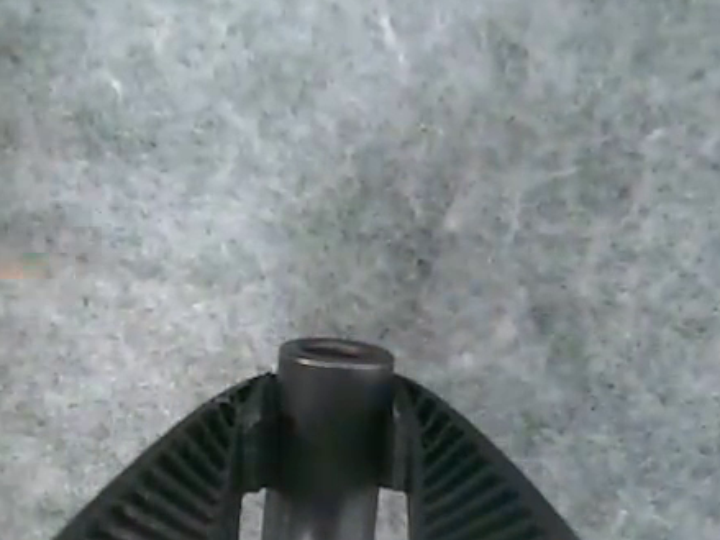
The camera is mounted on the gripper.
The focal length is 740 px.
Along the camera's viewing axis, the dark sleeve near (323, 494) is 12 cm out.
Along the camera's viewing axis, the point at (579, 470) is 14 cm out.
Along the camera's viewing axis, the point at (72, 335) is 14 cm out.
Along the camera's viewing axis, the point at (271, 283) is 14 cm out.
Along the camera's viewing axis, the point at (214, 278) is 14 cm out.
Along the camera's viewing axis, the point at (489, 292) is 14 cm out.
